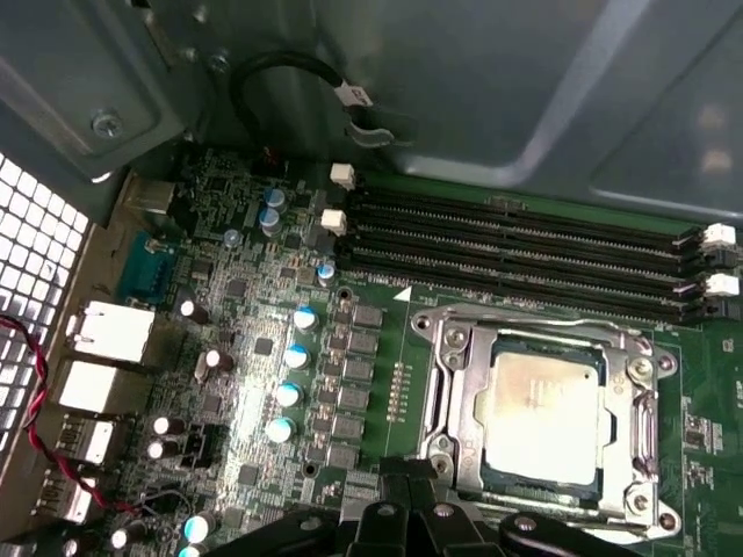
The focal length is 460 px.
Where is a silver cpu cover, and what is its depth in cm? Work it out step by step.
Location: (542, 405)
Opposite edges: (425, 409), (656, 436)
Size in pixels = √((656 − 425)² + (436 − 409)²) = 233 px
Actual size ≈ 8.3 cm
Depth = focal length × actual size / size in pixels = 460 × 8.3 / 233 = 16.4 cm
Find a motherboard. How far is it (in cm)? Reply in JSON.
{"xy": [310, 306], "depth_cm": 18.1}
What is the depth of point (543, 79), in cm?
14.1
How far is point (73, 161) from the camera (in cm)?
13.4
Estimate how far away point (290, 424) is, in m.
0.163
